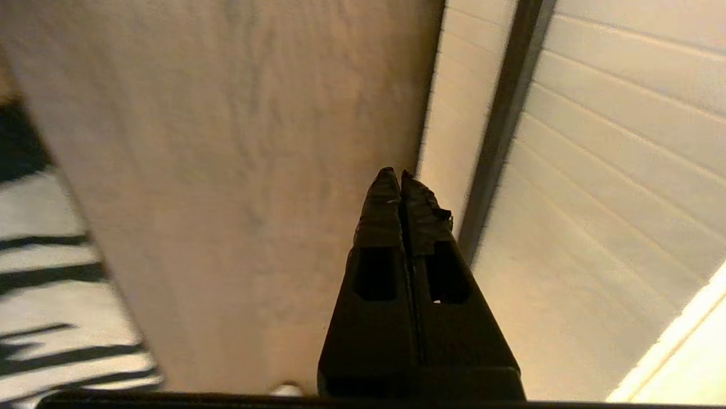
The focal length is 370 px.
Figure out whether the surface at (551, 296) or the surface at (201, 148) is nearer the camera.
The surface at (551, 296) is in front.
How distant is the surface at (551, 296) from the surface at (627, 393), in centimeters?
Straight line: 6.4 cm.
At what distance from the camera does the surface at (284, 142) appear, in centimeters?
Its depth is about 52.9 cm.
Kindly provide the distance between the surface at (201, 148) and the surface at (276, 67). In centimeters, please.
approx 14.8 cm
What is the depth value of the surface at (268, 124), in centimeters?
The surface at (268, 124) sits about 50.8 cm away.
nearer the camera? the surface at (8, 173) or the surface at (627, 393)
Going with the surface at (627, 393).
Measure how far the surface at (268, 124) and the surface at (284, 142) are from each other. In centimeters, please.
Just about 3.4 cm.
